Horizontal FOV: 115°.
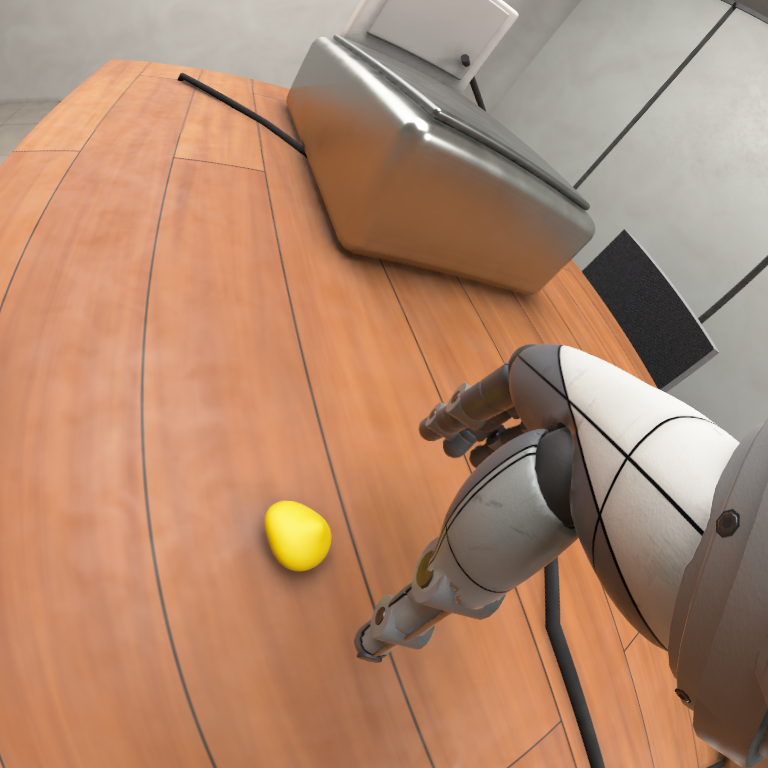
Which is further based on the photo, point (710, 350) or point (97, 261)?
point (710, 350)

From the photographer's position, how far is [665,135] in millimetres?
1222

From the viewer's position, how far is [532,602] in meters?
0.28

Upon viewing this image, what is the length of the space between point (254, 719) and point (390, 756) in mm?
91

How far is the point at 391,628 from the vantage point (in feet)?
0.38

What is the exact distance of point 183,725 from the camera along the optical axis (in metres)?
0.13

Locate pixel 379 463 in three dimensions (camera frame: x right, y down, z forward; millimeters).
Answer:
(-3, 61, 289)

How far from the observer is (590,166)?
5.283ft

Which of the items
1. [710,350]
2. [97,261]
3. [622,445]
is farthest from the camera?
[710,350]

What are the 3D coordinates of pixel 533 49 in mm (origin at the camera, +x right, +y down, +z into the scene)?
(1271, -2843, 2206)

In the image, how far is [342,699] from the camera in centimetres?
17.6

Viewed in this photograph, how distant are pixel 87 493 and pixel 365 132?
16.43 inches

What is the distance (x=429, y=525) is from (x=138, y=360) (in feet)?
0.81

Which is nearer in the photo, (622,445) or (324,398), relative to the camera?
(622,445)

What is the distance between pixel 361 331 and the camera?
36.2cm

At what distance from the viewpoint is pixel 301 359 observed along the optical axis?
0.31 meters

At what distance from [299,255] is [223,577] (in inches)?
12.36

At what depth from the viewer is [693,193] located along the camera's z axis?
1177mm

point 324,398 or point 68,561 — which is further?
point 324,398

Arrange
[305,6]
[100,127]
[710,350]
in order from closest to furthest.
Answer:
[100,127], [710,350], [305,6]

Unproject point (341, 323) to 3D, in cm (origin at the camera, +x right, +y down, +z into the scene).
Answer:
(-4.0, -5.7, 35.5)

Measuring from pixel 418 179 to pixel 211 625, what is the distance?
403 mm

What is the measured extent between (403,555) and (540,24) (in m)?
3.77
